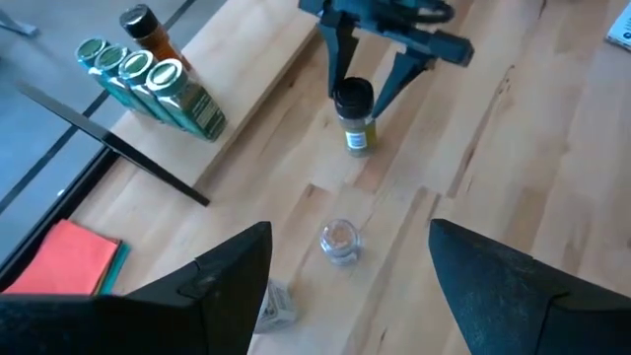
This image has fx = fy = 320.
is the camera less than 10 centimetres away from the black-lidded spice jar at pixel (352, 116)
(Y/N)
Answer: N
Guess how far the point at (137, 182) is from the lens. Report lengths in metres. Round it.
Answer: About 0.49 metres
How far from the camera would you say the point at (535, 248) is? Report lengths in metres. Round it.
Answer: About 0.34 metres
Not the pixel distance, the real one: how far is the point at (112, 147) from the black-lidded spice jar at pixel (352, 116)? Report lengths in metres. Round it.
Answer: About 0.24 metres
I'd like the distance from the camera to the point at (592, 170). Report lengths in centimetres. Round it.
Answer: About 36 centimetres
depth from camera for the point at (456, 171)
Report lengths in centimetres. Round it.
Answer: About 39 centimetres
